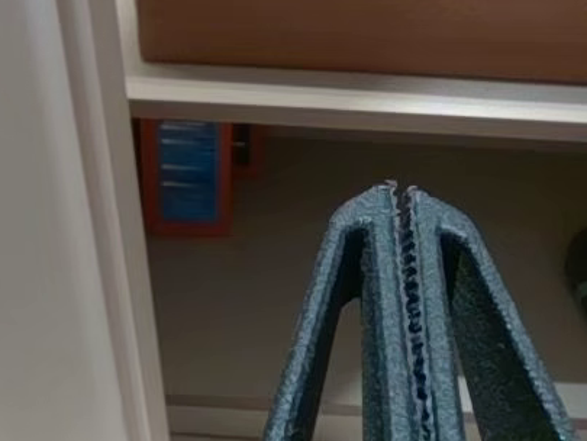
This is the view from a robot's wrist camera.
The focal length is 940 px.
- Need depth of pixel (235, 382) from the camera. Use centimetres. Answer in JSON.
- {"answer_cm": 101.4}
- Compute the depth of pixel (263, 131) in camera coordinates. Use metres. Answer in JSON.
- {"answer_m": 1.322}
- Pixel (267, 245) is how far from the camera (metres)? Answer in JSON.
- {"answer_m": 1.169}
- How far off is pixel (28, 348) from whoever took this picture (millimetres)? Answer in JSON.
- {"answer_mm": 641}
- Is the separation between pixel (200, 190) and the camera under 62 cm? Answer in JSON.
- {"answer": false}
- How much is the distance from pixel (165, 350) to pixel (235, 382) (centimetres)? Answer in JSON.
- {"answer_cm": 8.8}
